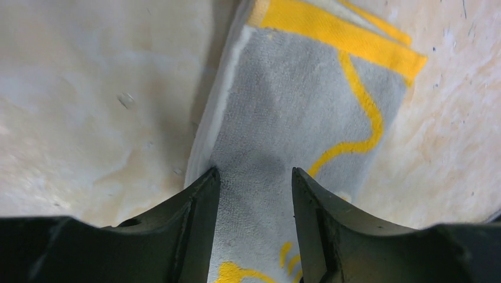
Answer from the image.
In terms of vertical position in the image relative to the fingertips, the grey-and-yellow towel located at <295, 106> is further up.
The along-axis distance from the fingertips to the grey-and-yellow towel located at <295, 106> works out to 37 millimeters.
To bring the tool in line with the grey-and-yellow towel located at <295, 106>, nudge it right.
